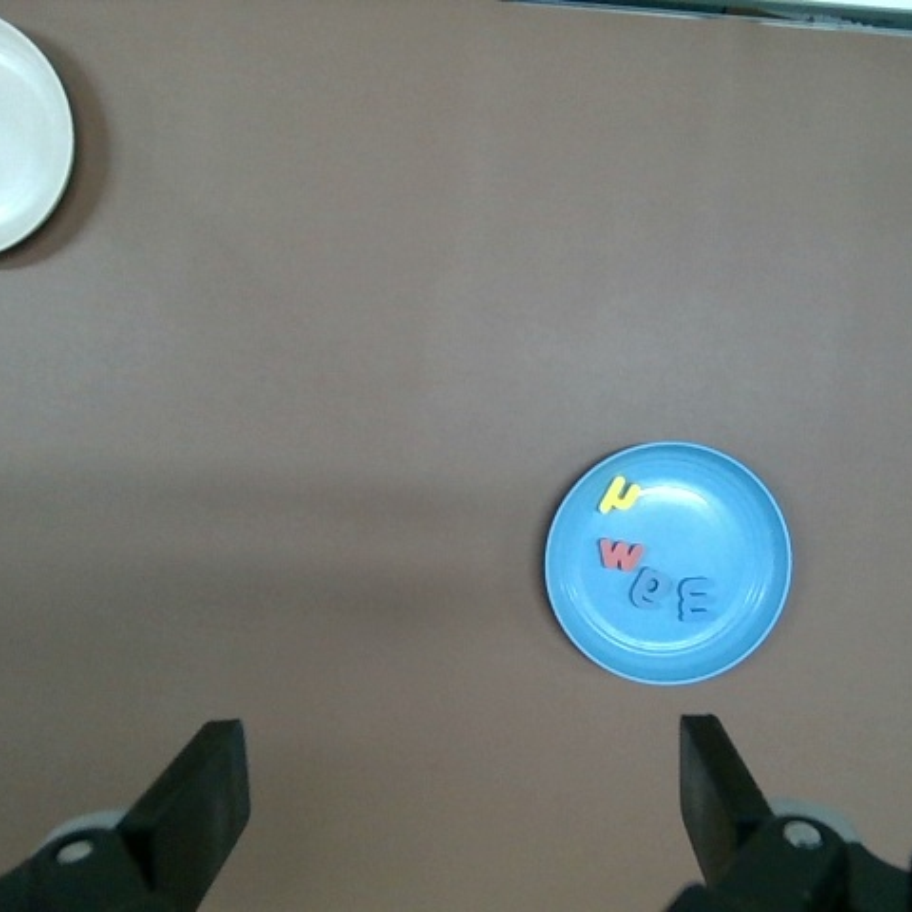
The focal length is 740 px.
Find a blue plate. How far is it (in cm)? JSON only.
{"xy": [667, 561], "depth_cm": 61.1}
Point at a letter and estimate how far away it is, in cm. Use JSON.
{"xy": [620, 555], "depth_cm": 61.1}
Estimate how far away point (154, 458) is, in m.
0.615
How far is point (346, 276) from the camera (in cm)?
60.7
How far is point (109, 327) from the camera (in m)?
0.611
